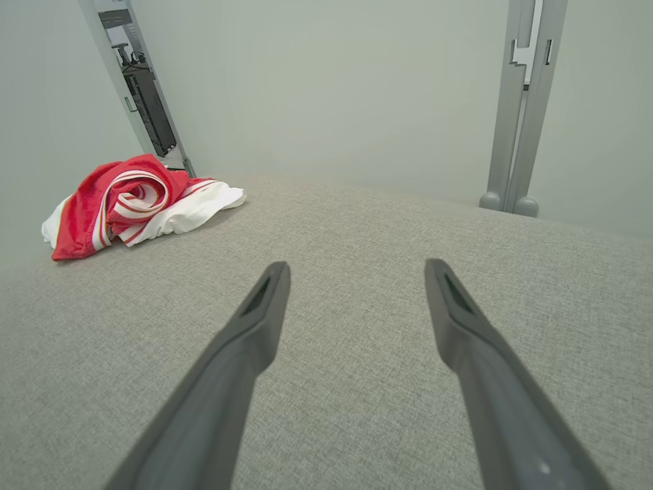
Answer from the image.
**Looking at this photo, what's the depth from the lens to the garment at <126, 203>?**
About 35.7 centimetres.

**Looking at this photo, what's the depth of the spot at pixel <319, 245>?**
About 32.5 centimetres.

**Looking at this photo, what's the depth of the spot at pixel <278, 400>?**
About 19.9 centimetres.

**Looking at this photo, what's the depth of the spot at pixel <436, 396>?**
About 18.3 centimetres.

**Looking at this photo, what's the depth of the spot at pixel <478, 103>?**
About 57.5 centimetres.

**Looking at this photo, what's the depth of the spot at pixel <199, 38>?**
About 86.7 centimetres.

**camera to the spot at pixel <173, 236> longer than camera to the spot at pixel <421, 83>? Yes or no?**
No.

